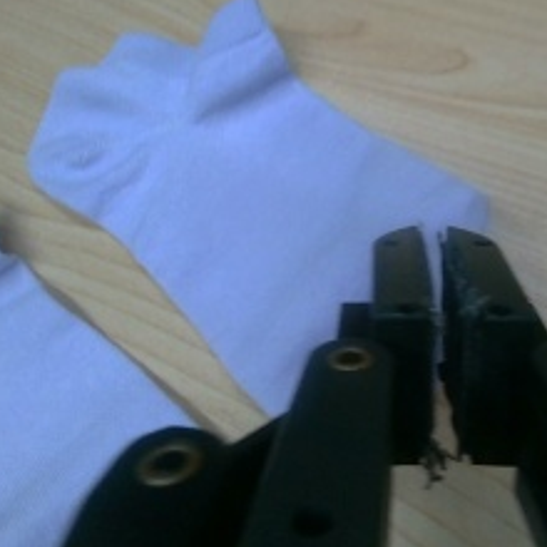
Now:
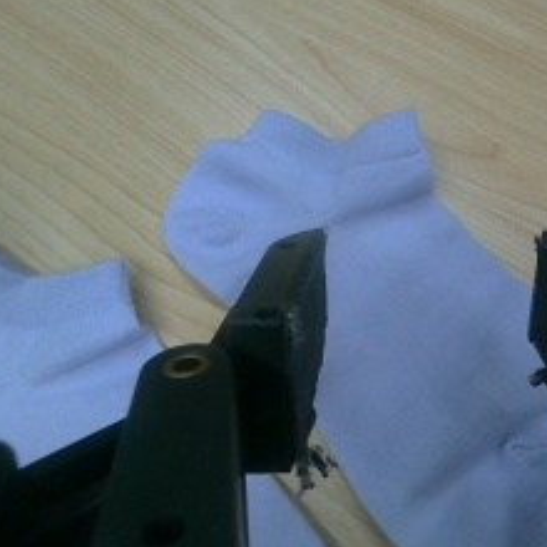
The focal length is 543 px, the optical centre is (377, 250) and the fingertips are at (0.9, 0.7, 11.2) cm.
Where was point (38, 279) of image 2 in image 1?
out of view
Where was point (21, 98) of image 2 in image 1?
out of view
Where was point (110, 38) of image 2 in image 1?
out of view
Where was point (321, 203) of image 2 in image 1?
[177, 106]
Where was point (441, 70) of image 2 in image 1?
out of view
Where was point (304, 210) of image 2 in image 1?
[162, 116]
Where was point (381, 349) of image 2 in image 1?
[251, 232]
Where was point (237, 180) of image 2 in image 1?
[95, 103]
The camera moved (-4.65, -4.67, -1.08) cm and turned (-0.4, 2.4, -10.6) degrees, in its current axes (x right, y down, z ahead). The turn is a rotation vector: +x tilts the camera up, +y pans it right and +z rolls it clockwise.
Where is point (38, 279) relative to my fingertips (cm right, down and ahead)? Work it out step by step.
In image 1: out of view, so can't triangulate
Estimated depth ~ 18.0 cm
Right of the camera = (x - centre x) * depth / focal length = (38 - 377) * 18.0 / 543 = -11.2 cm
Down from the camera = (y - centre y) * depth / focal length = (279 - 250) * 18.0 / 543 = 1.0 cm
From the fingertips = (right, down, depth) - fingertips = (-11.2, 1.0, 18.0) - (0.9, 0.7, 11.2) = (-12.1, 0.3, 6.8) cm
If I closed now, would that point be between the fingertips? no
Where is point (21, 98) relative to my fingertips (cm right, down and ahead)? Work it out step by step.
In image 1: out of view, so can't triangulate
Estimated depth ~ 22.4 cm
Right of the camera ~ -14.9 cm
Down from the camera ~ -6.4 cm
From the fingertips = (right, down, depth) - fingertips = (-14.9, -6.4, 22.4) - (0.9, 0.7, 11.2) = (-15.8, -7.1, 11.2) cm
If I closed now, would that point be between the fingertips? no
